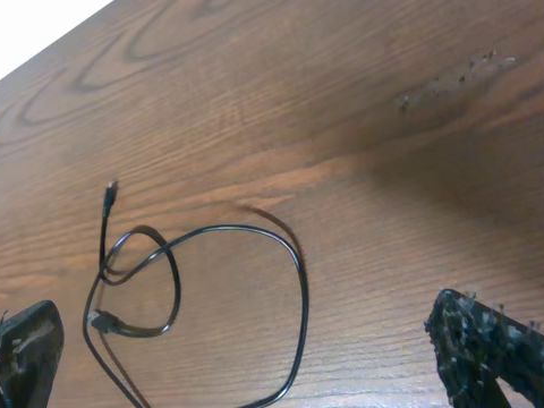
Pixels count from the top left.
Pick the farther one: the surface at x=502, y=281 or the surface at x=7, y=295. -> The surface at x=7, y=295, by depth.
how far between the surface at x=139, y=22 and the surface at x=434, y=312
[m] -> 0.473 meters
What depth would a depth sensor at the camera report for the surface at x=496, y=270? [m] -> Approximately 0.250 meters.
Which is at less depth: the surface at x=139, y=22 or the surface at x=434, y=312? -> The surface at x=434, y=312 is closer to the camera.
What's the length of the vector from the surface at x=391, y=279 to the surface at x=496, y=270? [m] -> About 0.064 meters, straight-line.
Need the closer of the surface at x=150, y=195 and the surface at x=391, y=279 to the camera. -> The surface at x=391, y=279 is closest.
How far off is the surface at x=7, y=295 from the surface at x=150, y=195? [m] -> Roughly 0.233 meters in a straight line.
